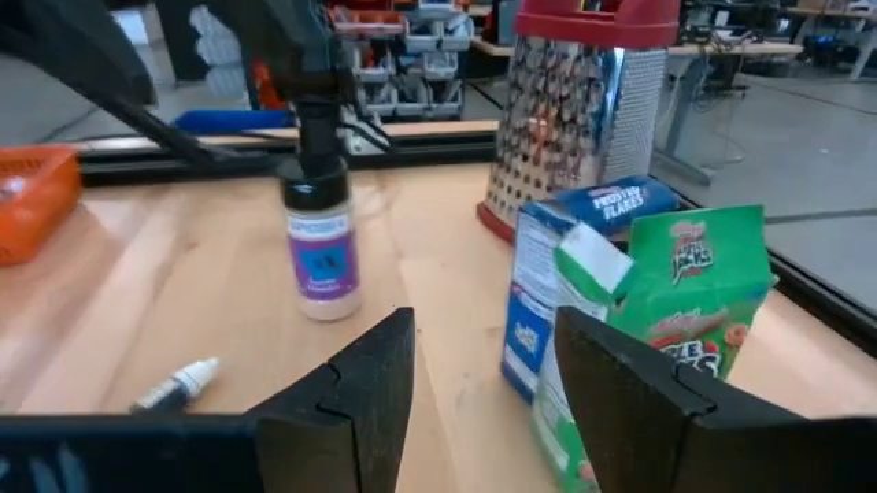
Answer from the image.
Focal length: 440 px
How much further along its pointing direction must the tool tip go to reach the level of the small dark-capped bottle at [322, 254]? approximately 6.8 in
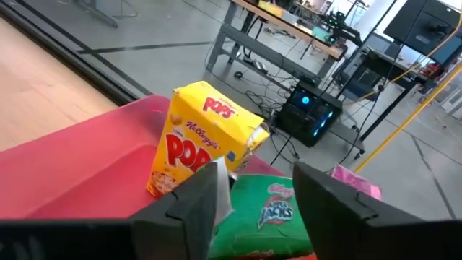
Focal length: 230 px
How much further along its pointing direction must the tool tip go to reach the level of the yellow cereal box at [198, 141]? approximately 2.9 in
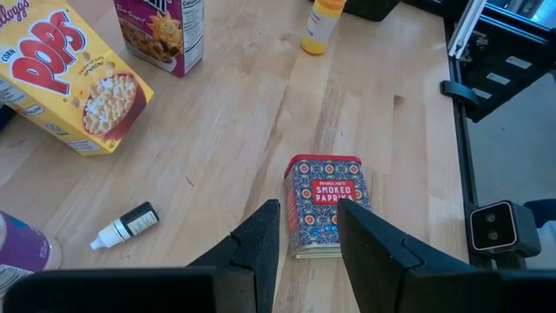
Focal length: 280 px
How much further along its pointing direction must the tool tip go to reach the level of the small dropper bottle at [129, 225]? approximately 3.3 in
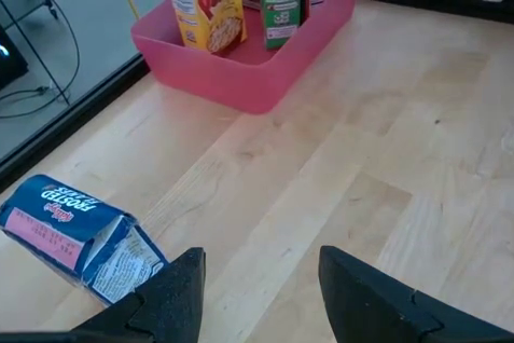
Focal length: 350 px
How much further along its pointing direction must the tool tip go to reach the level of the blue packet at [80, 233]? approximately 2.2 in
